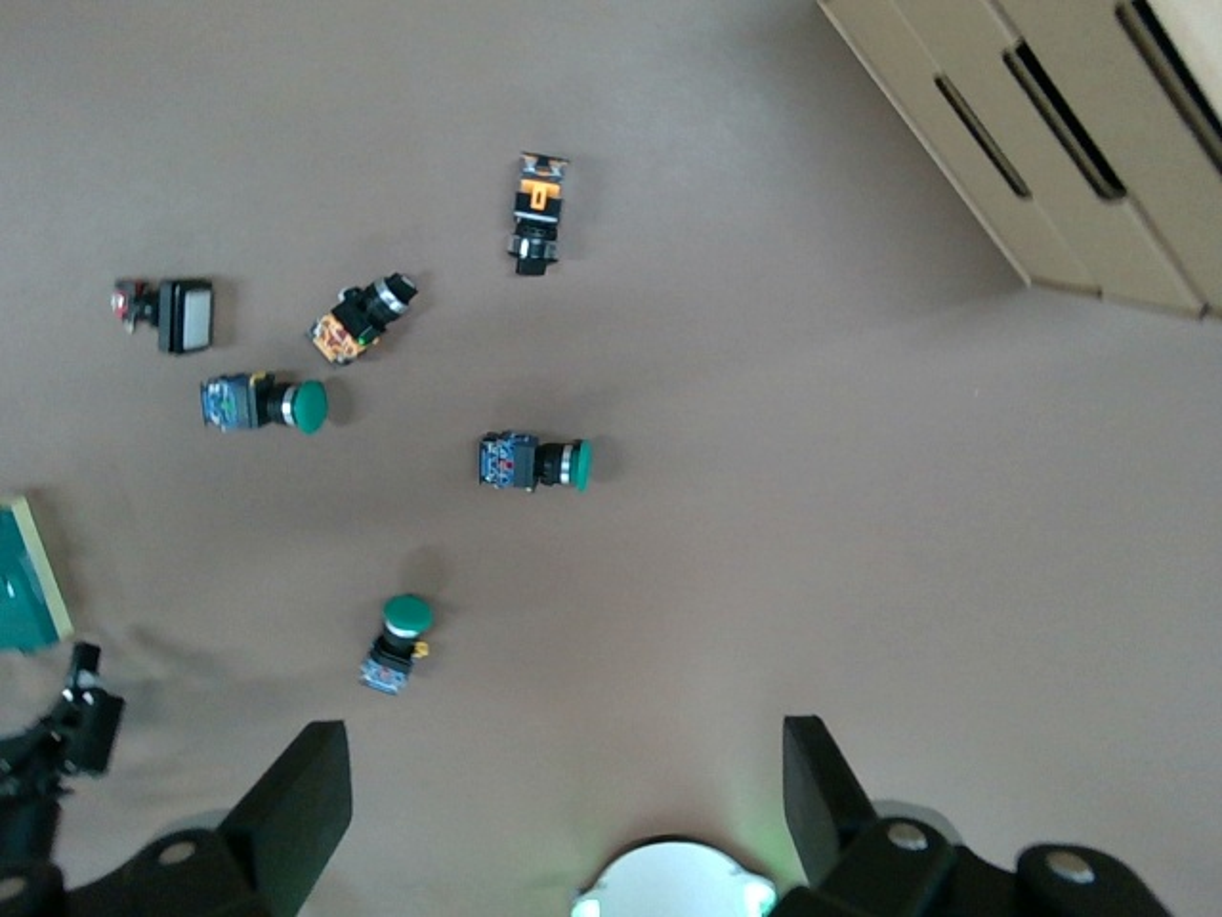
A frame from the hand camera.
- width across the load switch located at [188, 316]: 0.044 m
- depth reading for the load switch located at [188, 316]: 0.499 m
- the load switch located at [188, 316] span: 0.063 m
